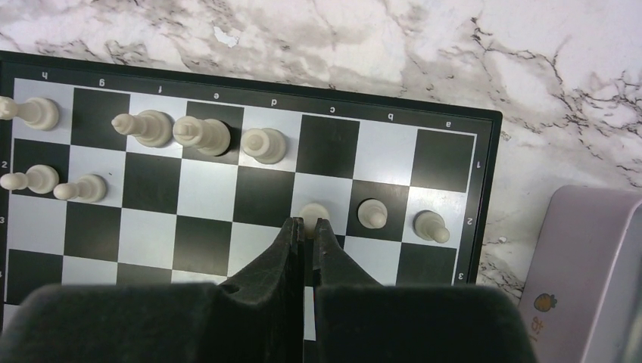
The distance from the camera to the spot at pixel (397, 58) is 193 mm.
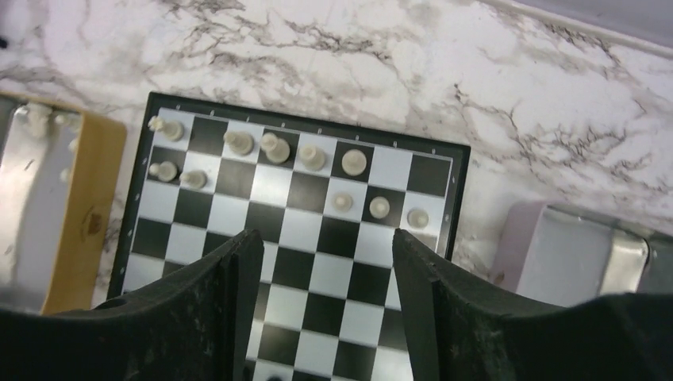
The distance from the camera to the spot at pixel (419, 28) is 306 mm.
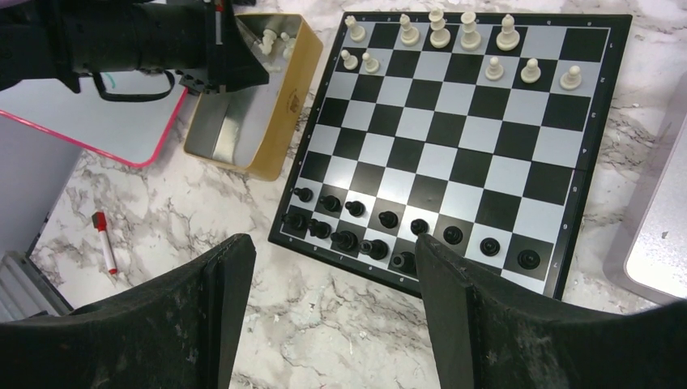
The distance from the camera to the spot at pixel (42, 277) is 573 mm.
